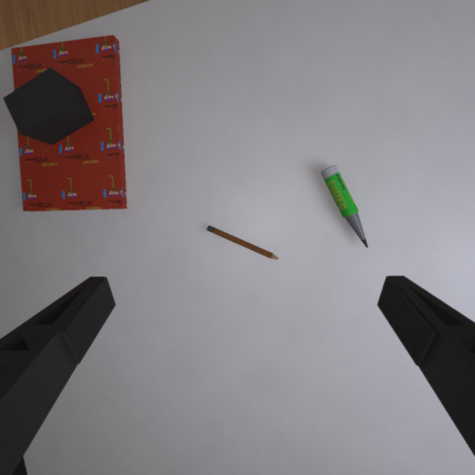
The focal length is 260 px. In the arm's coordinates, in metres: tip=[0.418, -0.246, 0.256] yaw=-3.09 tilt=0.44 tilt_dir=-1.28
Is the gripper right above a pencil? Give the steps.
Pencil: pixel (242, 243)
Where the gripper would land: (265, 238)
Error right in the image ≈ -0.030 m
Error up in the image ≈ -0.006 m
Image right, in the arm's axes = (cos(yaw), sin(yaw)) = (cos(-3.09), sin(-3.09)) = (-0.999, -0.052)
Image up, in the arm's axes = (-sin(yaw), cos(yaw)) = (0.052, -0.999)
Move = error right × image right + error up × image up = -0.030 × (-0.999, -0.052) + (-0.006) × (0.052, -0.999) = (0.030, 0.008) m
Goal = tip + move = (0.418, -0.246) + (0.030, 0.008) = (0.448, -0.238) m
Length of the move = √(0.030² + 0.008²) = 0.031 m
Lined up (within 0.02 m)? 0.031 ≥ 0.02, so no
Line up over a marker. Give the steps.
Marker: pixel (343, 200)
Where the gripper would land: (265, 238)
Error right in the image ≈ 0.091 m
Error up in the image ≈ 0.044 m
Image right, in the arm's axes = (cos(yaw), sin(yaw)) = (cos(-3.09), sin(-3.09)) = (-0.999, -0.052)
Image up, in the arm's axes = (-sin(yaw), cos(yaw)) = (0.052, -0.999)
Move = error right × image right + error up × image up = 0.091 × (-0.999, -0.052) + 0.044 × (0.052, -0.999) = (-0.089, -0.049) m
Goal = tip + move = (0.418, -0.246) + (-0.089, -0.049) = (0.329, -0.295) m
Length of the move = √((-0.089)² + (-0.049)²) = 0.102 m
Lined up to begin with (within 0.02 m)? 0.102 ≥ 0.02, so no
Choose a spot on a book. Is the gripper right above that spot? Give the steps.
Book: pixel (86, 151)
Where the gripper would land: (265, 238)
Error right in the image ≈ -0.241 m
Error up in the image ≈ 0.120 m
Image right, in the arm's axes = (cos(yaw), sin(yaw)) = (cos(-3.09), sin(-3.09)) = (-0.999, -0.052)
Image up, in the arm's axes = (-sin(yaw), cos(yaw)) = (0.052, -0.999)
Move = error right × image right + error up × image up = -0.241 × (-0.999, -0.052) + 0.120 × (0.052, -0.999) = (0.247, -0.107) m
Goal = tip + move = (0.418, -0.246) + (0.247, -0.107) = (0.665, -0.353) m
Length of the move = √(0.247² + (-0.107)²) = 0.269 m
Lined up (within 0.02 m)? 0.269 ≥ 0.02, so no
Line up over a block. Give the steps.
Block: pixel (48, 108)
Where the gripper would land: (265, 238)
Error right in the image ≈ -0.252 m
Error up in the image ≈ 0.158 m
Image right, in the arm's axes = (cos(yaw), sin(yaw)) = (cos(-3.09), sin(-3.09)) = (-0.999, -0.052)
Image up, in the arm's axes = (-sin(yaw), cos(yaw)) = (0.052, -0.999)
Move = error right × image right + error up × image up = -0.252 × (-0.999, -0.052) + 0.158 × (0.052, -0.999) = (0.260, -0.145) m
Goal = tip + move = (0.418, -0.246) + (0.260, -0.145) = (0.678, -0.391) m
Length of the move = √(0.260² + (-0.145)²) = 0.298 m
Lined up to begin with (within 0.02 m)? 0.298 ≥ 0.02, so no
